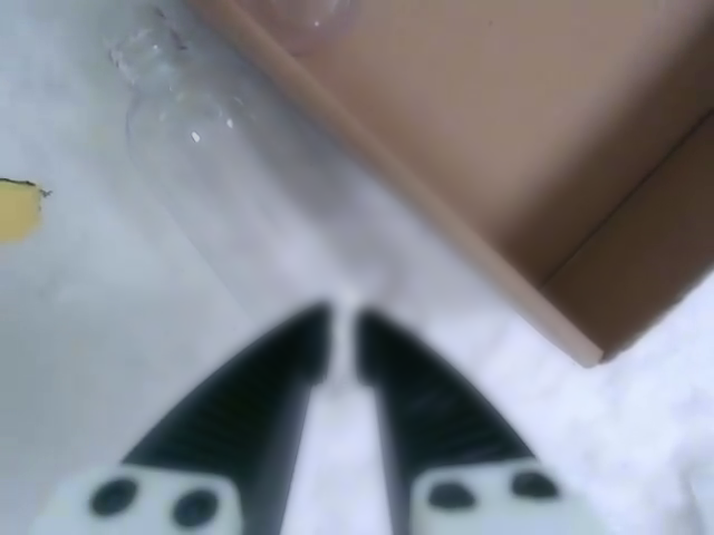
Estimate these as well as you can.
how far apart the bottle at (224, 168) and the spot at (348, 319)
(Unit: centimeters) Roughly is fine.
7
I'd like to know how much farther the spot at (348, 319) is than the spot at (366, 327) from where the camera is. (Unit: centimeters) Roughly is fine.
4
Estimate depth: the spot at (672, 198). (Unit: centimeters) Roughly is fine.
16
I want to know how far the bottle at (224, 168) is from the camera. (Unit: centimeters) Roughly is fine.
17
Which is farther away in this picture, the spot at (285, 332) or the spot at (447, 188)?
spot at (447, 188)
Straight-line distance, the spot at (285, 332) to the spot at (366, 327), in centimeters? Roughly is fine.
2
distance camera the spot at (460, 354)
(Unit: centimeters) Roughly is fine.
18
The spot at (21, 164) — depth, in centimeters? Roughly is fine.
16
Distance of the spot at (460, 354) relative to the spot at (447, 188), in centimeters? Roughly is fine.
6
